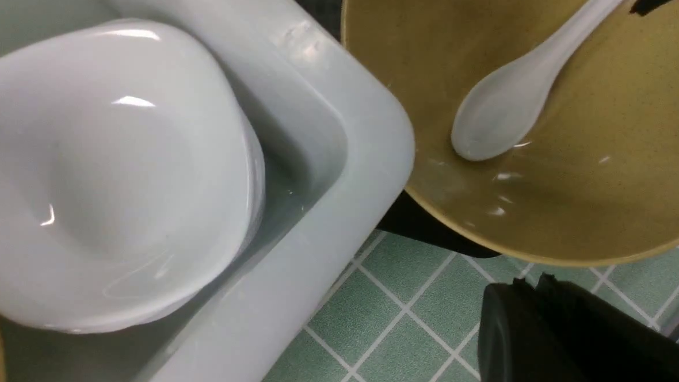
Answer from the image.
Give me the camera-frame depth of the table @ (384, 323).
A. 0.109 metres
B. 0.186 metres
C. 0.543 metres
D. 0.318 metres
D
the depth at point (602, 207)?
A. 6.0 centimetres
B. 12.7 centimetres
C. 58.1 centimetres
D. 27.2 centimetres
D
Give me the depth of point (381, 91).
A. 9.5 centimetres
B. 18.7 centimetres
B
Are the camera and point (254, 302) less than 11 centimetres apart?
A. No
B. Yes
A
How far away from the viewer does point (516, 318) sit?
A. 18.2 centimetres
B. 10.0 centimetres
B
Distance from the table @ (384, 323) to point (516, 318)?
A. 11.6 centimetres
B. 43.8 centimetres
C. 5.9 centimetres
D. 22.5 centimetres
D
